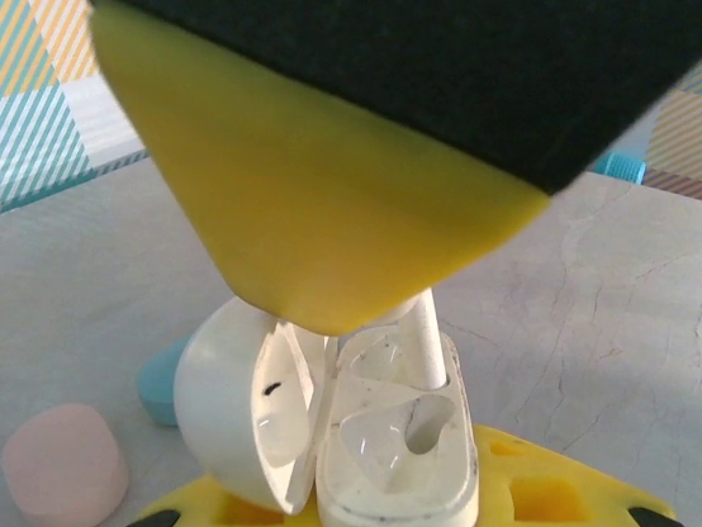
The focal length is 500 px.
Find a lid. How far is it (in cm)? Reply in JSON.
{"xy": [251, 369], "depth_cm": 5.6}
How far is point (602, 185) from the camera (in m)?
0.502
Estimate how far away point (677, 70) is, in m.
0.030
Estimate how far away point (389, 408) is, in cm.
7.0
